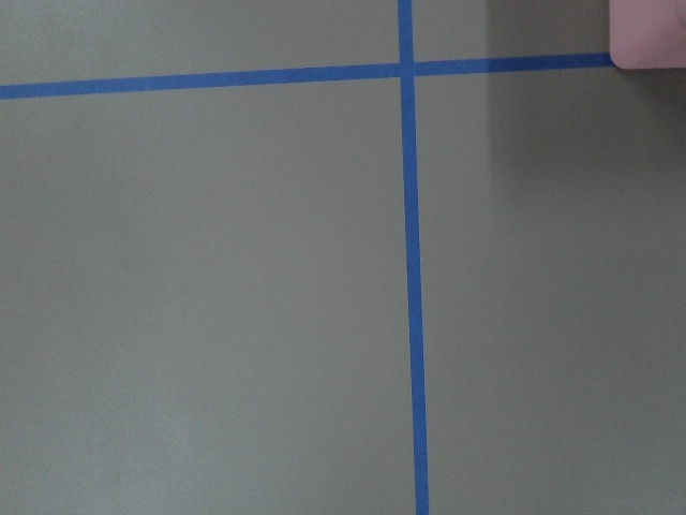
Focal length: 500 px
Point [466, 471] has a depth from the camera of 37.5 cm.
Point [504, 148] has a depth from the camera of 35.8 cm.
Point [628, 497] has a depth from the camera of 37.3 cm.
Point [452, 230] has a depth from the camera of 36.3 cm.
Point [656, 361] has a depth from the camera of 36.5 cm.
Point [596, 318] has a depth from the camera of 36.4 cm.
